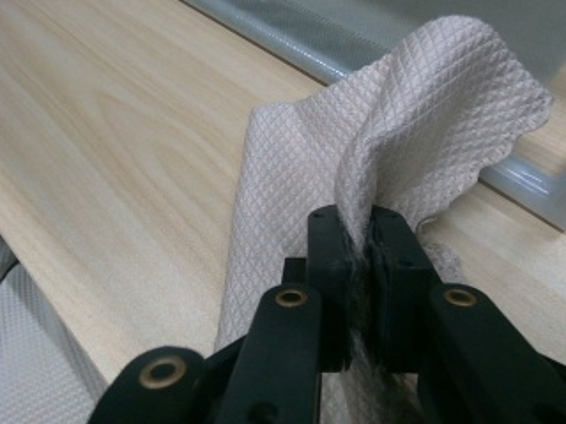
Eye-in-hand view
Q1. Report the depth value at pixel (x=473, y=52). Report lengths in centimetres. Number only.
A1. 8.5

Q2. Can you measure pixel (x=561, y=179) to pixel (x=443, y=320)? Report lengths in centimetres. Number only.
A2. 9.5

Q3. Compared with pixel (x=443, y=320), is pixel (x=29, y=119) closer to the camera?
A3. no

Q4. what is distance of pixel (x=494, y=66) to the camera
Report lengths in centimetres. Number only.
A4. 8.8

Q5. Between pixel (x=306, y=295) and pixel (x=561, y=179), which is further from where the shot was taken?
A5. pixel (x=561, y=179)

